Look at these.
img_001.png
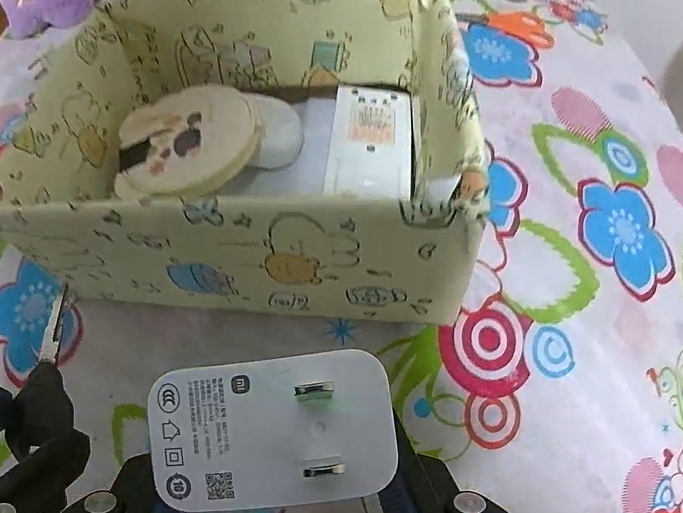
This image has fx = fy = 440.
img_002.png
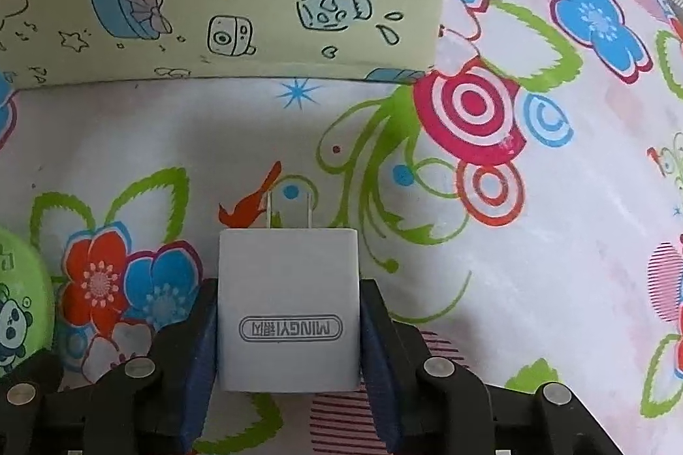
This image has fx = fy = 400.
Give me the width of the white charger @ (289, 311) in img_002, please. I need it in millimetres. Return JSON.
{"value_mm": 38}
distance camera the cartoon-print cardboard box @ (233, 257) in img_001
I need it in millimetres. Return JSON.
{"value_mm": 151}
